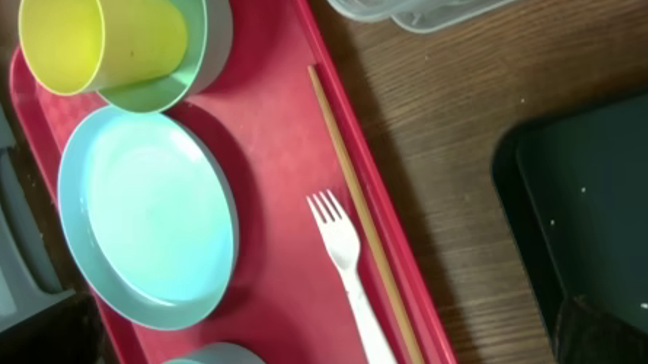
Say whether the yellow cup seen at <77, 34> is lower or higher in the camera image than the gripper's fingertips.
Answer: higher
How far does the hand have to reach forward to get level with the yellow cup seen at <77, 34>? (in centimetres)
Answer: 23.9 cm
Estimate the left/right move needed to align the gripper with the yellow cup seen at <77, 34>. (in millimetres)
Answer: 167 mm to the left
